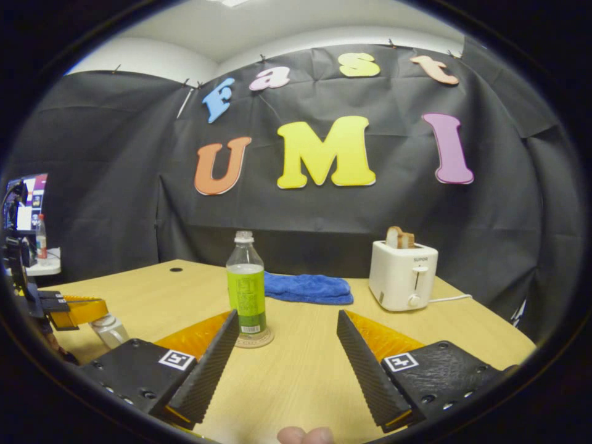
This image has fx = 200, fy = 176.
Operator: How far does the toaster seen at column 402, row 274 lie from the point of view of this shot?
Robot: It's 35.4cm away.
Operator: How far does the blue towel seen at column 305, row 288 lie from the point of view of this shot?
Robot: It's 52.3cm away.
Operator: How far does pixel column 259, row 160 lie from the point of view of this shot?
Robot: It's 78.7cm away.
